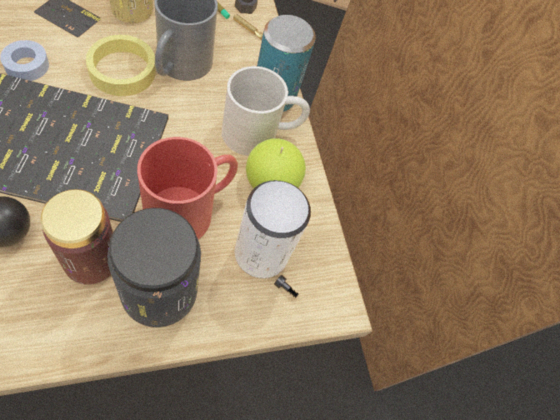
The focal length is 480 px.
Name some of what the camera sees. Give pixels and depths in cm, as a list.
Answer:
- card (67,16): 70.4 cm
- can (271,227): 46.2 cm
- jar (78,235): 42.9 cm

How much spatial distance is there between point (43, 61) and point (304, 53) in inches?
14.04

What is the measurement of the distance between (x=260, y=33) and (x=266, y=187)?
36.9cm

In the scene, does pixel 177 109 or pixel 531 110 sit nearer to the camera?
pixel 177 109

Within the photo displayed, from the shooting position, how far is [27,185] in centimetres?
55.5

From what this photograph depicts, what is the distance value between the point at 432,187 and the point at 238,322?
627mm

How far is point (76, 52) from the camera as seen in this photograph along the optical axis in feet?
2.218

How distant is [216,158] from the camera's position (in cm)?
52.3

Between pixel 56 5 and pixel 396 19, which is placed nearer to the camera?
pixel 56 5

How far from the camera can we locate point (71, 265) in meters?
0.467

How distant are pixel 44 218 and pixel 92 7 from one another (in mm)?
443

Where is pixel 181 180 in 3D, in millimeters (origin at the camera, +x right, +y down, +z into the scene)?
(-123, -37, 584)

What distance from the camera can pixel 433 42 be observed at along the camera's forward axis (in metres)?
0.961

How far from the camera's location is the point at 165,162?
0.542 meters

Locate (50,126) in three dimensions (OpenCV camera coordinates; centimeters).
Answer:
(-29.8, -10.9, 59.9)

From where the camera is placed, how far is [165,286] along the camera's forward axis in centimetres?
41.0

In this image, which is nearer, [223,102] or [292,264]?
[292,264]

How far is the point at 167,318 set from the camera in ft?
1.599
